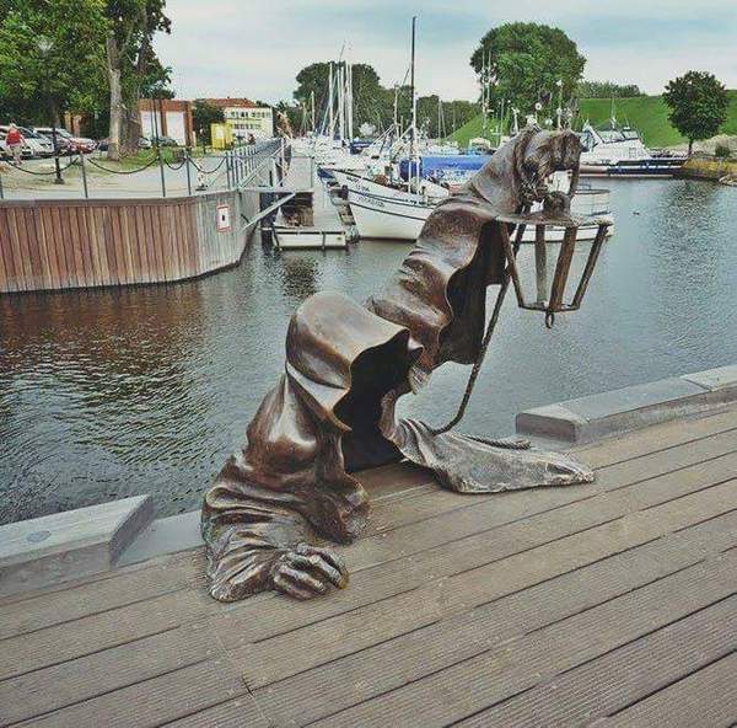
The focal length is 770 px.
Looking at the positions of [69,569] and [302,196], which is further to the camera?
[302,196]

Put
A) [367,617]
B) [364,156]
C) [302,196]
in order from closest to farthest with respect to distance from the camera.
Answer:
[367,617] < [302,196] < [364,156]

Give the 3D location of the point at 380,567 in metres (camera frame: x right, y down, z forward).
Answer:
(0.05, 0.91, 3.45)

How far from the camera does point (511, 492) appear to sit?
13.8 feet

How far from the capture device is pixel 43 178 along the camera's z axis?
22875 mm

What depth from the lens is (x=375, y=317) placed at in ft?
11.6

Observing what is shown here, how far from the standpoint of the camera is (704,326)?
14766 mm

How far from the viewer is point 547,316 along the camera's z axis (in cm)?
415

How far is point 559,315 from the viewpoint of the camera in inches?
586

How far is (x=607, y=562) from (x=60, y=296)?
47.7 feet

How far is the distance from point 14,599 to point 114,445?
19.0 ft

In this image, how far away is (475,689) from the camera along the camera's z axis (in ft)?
8.75

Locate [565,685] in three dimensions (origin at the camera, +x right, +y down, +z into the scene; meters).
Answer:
(0.69, 1.12, 2.68)

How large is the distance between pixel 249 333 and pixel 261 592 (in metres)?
10.6

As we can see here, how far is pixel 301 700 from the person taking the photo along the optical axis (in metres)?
2.62

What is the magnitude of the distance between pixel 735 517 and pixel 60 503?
6253mm

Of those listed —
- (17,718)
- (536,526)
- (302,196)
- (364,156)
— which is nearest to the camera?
(17,718)

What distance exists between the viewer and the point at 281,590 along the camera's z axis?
10.5 ft

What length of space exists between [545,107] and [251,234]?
22516 mm

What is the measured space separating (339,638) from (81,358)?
1005 cm

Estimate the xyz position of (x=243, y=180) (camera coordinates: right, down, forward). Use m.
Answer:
(-3.59, -5.29, 22.17)

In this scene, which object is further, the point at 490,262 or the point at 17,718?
the point at 490,262

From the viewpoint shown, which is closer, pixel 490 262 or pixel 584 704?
pixel 584 704
